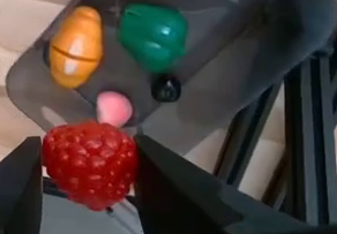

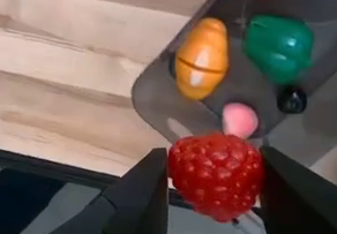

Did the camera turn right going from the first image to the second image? no
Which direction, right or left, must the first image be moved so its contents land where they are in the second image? right
